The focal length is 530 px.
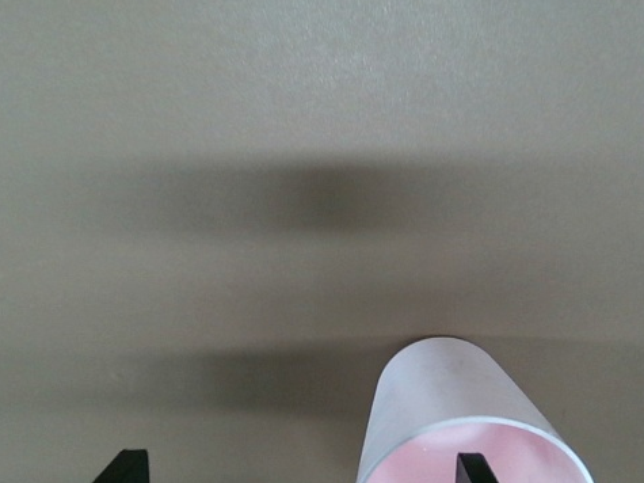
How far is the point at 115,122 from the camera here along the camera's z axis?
0.21 meters

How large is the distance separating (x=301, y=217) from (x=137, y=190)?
6.8cm

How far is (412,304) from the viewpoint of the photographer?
0.732 feet

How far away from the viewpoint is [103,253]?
0.23 metres

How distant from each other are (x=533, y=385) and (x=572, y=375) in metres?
0.02

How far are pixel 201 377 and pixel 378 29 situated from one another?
16.5 cm

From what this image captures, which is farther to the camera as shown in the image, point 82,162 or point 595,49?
point 82,162

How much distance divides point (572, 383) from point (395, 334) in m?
0.08

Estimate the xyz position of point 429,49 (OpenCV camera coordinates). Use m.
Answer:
(0.040, -0.072, 0.199)

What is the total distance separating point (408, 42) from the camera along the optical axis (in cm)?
19.9

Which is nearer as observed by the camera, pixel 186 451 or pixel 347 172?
pixel 347 172

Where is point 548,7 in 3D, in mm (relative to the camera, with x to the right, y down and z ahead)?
(83, -86, 193)

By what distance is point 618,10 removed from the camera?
0.629ft

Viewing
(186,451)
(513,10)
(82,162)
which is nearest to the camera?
(513,10)

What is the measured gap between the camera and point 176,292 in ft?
0.75

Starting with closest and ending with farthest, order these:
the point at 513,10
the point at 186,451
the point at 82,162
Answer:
1. the point at 513,10
2. the point at 82,162
3. the point at 186,451

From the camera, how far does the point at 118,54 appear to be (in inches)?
8.15

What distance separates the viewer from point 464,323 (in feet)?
0.73

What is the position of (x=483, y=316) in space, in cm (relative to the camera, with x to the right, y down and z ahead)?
(6.9, 3.2, 22.2)

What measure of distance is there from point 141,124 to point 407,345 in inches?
5.64

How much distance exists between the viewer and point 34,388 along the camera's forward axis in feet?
0.80

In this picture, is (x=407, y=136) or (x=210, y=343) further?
(x=210, y=343)

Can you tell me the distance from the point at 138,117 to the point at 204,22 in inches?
1.76
